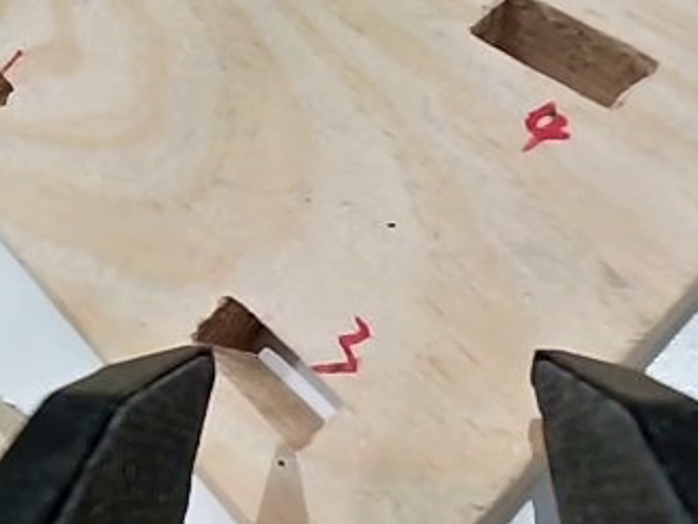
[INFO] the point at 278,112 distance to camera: 15.4 centimetres
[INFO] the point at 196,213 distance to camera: 15.1 centimetres
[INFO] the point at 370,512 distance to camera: 11.0 centimetres
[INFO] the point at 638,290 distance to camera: 11.0 centimetres
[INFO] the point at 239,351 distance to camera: 14.5 centimetres
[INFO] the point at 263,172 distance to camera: 14.9 centimetres
